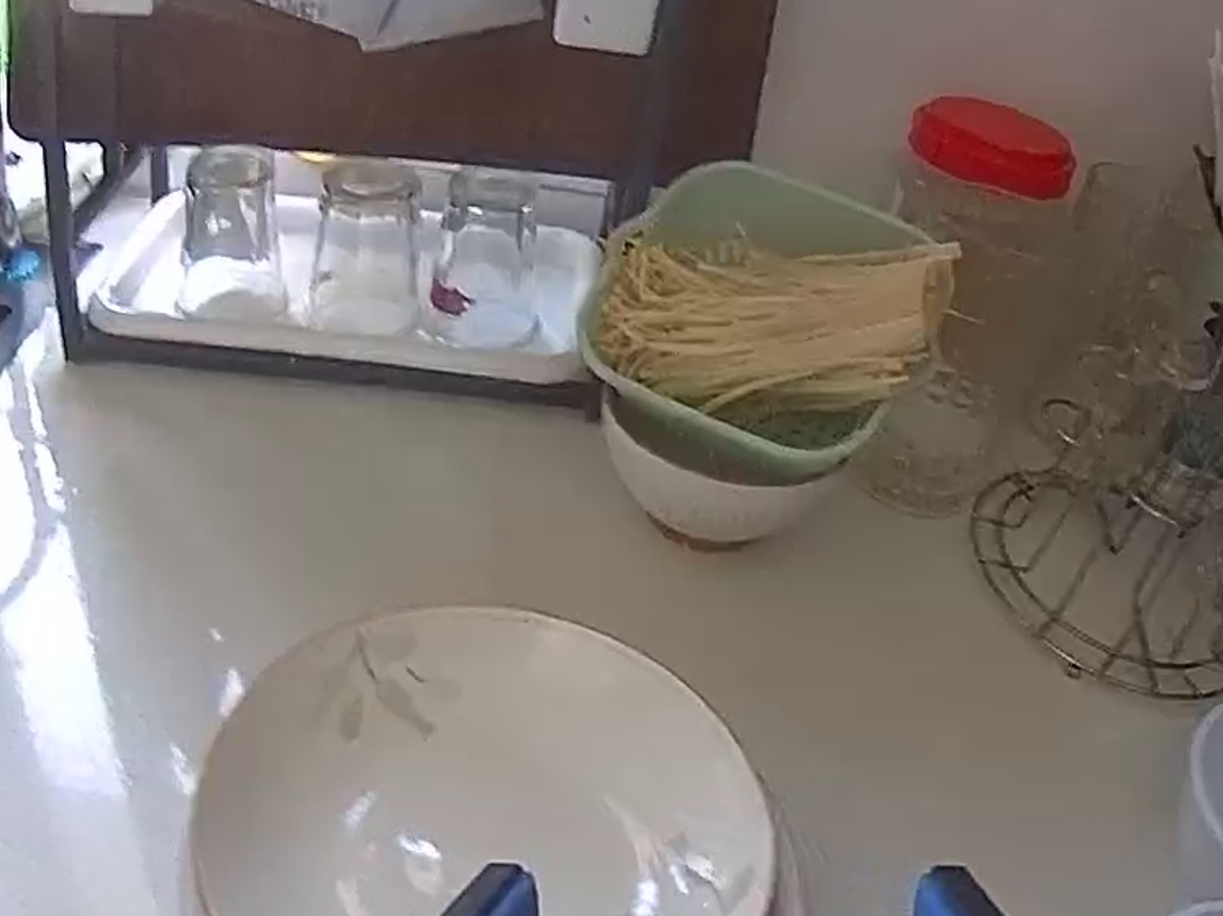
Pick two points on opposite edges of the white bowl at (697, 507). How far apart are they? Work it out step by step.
Physical size: about 8.5 cm
Edge pixels: (610, 457), (796, 521)
Apparent size = sqrt((796 - 610)^2 + (521 - 457)^2) = 197 px
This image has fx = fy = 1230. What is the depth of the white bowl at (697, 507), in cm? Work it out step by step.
Depth = focal length * physical size / apparent size = 1230 * 8.5 / 197 = 53.1 cm
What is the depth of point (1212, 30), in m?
0.622
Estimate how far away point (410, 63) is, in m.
0.552
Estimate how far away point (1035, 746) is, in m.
0.527
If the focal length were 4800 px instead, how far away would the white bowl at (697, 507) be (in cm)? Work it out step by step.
Depth = focal length * physical size / apparent size = 4800 * 8.5 / 197 = 207.1 cm
